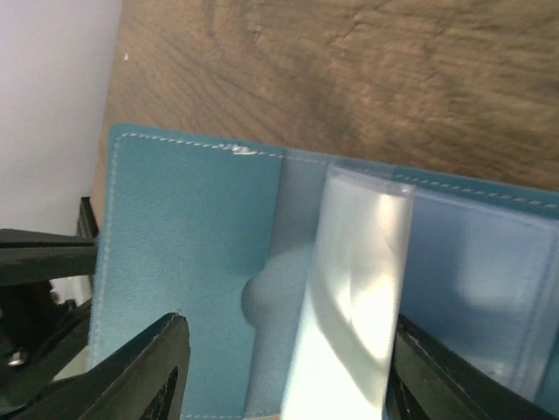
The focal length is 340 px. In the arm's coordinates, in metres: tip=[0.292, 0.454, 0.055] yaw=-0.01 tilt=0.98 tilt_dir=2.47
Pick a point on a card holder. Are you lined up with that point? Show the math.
Card holder: pixel (208, 235)
Going straight down, the gripper lands at: (315, 326)
Gap right in the picture: about -0.024 m
Gap up in the picture: about 0.027 m
Picture right, in the arm's axes = (cos(yaw), sin(yaw)) = (cos(-0.01), sin(-0.01)) = (1.000, -0.010)
Picture up, in the arm's axes = (-sin(yaw), cos(yaw)) = (0.010, 1.000)
Move = gap right * picture right + gap up * picture up = -0.024 * (1.000, -0.010) + 0.027 * (0.010, 1.000) = (-0.024, 0.027) m
New position = tip + move = (0.292, 0.454) + (-0.024, 0.027) = (0.268, 0.481) m
Distance to move = sqrt((-0.024)^2 + 0.027^2) = 0.036 m
Lined up (within 0.02 m)? 0.036 >= 0.02, so no
